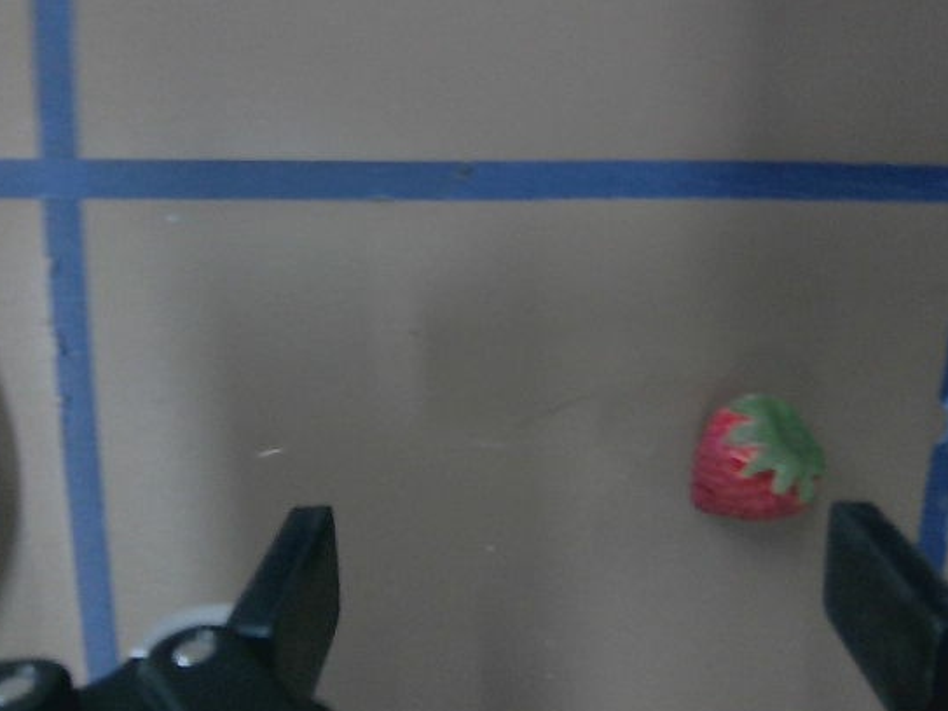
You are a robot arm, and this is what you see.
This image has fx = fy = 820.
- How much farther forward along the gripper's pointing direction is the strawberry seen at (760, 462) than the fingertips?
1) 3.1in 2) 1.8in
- 2
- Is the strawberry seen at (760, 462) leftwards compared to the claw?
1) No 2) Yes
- 1
